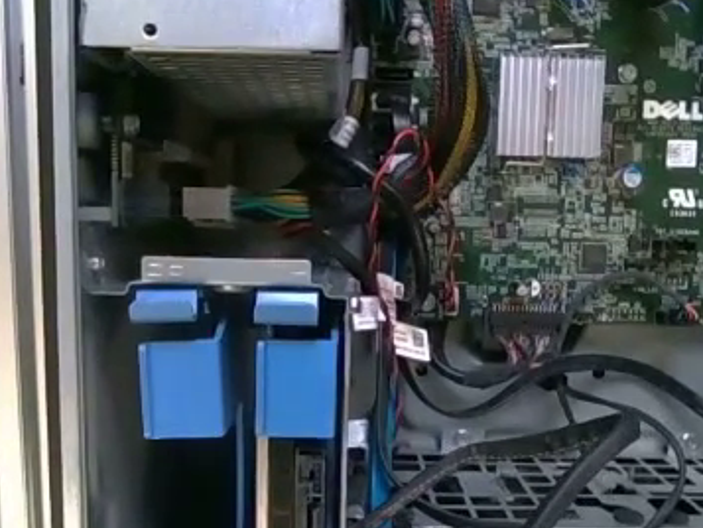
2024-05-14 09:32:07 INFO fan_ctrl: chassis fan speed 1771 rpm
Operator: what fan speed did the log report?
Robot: The log reported a chassis fan speed of 1771 rpm.
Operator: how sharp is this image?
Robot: A bit soft and grainy.
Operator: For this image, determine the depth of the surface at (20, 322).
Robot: 354 millimeters
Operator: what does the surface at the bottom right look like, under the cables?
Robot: It's a dark panel with a grid of cut-out openings.
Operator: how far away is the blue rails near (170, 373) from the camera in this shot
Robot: 204 millimeters
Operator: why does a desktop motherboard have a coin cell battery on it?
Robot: It keeps the real-time clock running, and on many boards the BIOS settings too, when the power is off.
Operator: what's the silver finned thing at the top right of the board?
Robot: It's a metal heatsink mounted on the circuit board.
